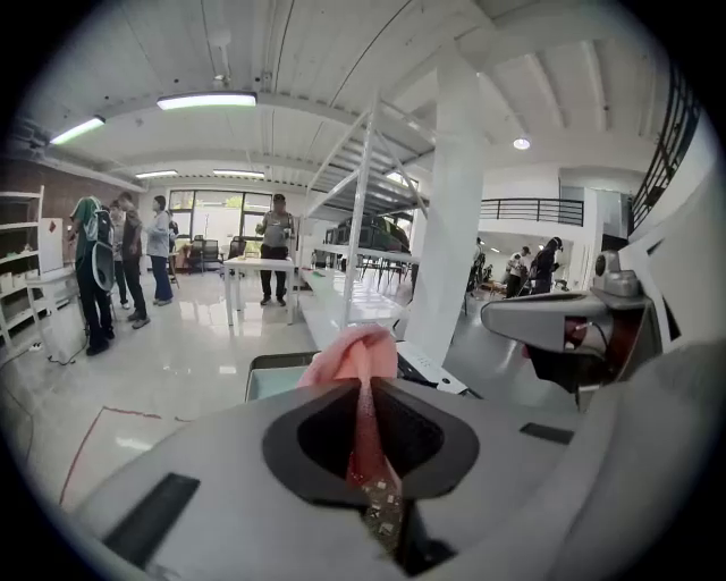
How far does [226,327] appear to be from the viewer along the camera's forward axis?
5.659ft

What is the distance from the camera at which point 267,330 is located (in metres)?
1.86

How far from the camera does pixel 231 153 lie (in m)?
2.42

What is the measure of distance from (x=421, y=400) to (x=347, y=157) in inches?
70.18

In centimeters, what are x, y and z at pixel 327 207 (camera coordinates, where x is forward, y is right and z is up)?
(167.3, -39.0, 88.1)

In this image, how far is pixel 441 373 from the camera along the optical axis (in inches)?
16.32

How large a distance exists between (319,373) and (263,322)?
2.34 meters

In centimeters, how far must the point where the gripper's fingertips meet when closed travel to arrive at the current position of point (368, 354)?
1.1

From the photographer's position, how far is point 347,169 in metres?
1.56

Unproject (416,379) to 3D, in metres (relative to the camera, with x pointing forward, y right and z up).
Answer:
(0.388, 0.131, -0.222)

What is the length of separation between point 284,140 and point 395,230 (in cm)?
309.7

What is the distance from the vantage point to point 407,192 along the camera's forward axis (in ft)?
3.26

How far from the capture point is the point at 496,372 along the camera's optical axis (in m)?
1.32

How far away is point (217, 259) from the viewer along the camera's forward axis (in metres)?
3.91

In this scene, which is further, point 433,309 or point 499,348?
point 499,348

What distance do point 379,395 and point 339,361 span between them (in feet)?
0.11

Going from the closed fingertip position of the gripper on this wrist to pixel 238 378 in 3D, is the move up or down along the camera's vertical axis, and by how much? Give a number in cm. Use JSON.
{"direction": "down", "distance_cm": 65.0}

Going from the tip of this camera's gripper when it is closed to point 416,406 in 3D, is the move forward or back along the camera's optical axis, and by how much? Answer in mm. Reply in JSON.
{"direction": "back", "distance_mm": 42}

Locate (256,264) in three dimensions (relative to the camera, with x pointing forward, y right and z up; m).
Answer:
(1.746, -1.220, 0.292)

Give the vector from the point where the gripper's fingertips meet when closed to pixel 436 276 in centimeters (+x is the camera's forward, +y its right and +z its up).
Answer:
(81.9, 40.1, 13.5)

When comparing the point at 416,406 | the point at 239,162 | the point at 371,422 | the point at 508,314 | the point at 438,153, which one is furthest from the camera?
the point at 239,162

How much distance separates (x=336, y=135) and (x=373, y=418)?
3426 millimetres

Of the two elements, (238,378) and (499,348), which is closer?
(238,378)

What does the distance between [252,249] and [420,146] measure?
16.425 feet

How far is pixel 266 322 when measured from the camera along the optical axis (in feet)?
6.68

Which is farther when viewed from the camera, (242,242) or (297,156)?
(242,242)

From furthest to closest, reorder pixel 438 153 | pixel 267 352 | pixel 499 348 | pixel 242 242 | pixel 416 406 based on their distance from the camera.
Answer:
pixel 242 242
pixel 499 348
pixel 267 352
pixel 438 153
pixel 416 406
